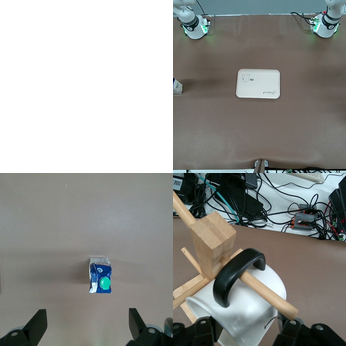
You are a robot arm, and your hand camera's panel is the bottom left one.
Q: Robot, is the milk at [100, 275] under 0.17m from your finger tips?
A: No
